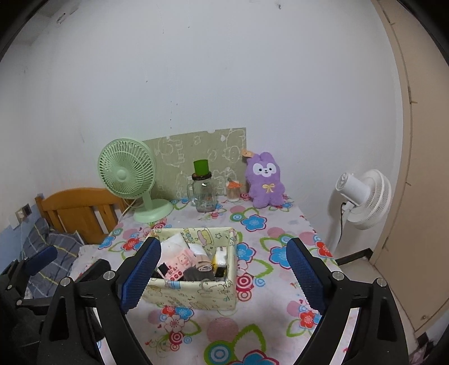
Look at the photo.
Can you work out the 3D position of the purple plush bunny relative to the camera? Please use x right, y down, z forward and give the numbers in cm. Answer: [14.4, -6.6, 61.8]
